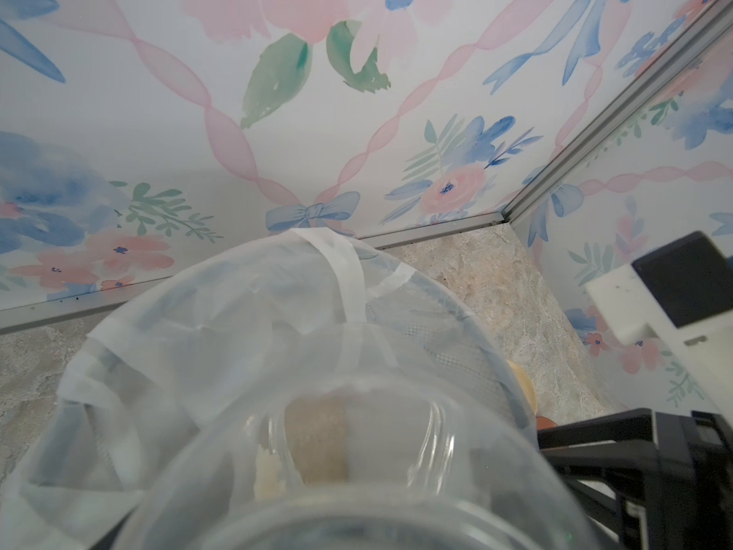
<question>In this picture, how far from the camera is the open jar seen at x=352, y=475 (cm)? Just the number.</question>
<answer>7.5</answer>
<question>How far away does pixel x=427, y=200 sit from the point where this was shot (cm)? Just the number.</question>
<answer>54.9</answer>
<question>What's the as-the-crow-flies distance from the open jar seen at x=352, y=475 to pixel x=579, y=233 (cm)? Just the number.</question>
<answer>71.1</answer>
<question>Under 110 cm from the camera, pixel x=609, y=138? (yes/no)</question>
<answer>yes</answer>
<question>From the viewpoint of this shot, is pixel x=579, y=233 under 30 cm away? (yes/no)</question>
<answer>no</answer>
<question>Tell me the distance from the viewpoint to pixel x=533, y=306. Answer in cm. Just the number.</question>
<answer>60.2</answer>
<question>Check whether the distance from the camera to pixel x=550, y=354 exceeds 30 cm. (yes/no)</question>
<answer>yes</answer>
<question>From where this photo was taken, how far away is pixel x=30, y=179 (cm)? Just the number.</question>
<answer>25.0</answer>
